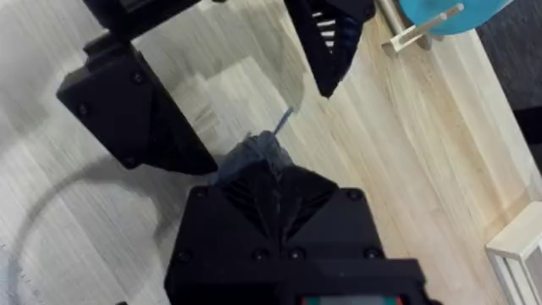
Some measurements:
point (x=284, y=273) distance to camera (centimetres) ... 10
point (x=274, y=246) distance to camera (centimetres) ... 11
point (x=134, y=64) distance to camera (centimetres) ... 15
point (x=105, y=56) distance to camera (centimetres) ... 15
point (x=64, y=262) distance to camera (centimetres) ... 23
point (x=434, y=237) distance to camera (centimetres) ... 36
